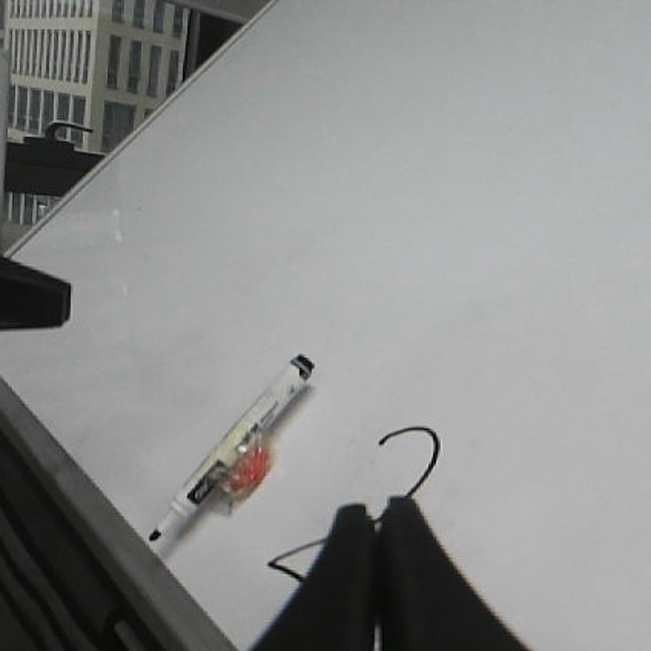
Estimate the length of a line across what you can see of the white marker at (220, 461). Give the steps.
True size ≈ 13.6 cm
Edges: (152, 540), (310, 359)
Apparent size = √((310 − 152)² + (540 − 359)²) = 240 px
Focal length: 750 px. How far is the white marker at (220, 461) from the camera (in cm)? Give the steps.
Distance = focal length × true size ÷ apparent size = 750 × 13.6 ÷ 240 = 42.5 cm
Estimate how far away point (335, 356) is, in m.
0.478
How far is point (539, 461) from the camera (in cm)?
36.0
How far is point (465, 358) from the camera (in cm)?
42.2
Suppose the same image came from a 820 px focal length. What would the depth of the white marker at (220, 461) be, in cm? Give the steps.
Distance = focal length × true size ÷ apparent size = 820 × 13.6 ÷ 240 = 46.5 cm
